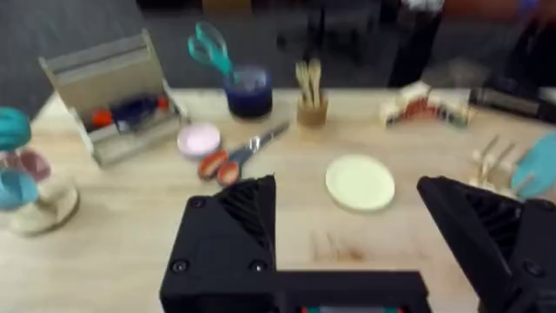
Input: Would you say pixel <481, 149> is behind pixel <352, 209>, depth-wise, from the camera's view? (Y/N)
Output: Y
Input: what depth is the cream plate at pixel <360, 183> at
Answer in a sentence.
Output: Relative to the camera, the cream plate at pixel <360, 183> sits at a depth of 54.1 centimetres.
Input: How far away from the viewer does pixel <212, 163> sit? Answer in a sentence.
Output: The camera is separated from pixel <212, 163> by 56.5 centimetres.
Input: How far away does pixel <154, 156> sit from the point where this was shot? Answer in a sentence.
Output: The distance between the lens and pixel <154, 156> is 58.8 centimetres.
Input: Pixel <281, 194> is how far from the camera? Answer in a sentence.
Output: The range from the camera to pixel <281, 194> is 52.8 centimetres.
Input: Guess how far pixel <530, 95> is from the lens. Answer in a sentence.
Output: Pixel <530, 95> lies at roughly 63.2 centimetres from the camera.
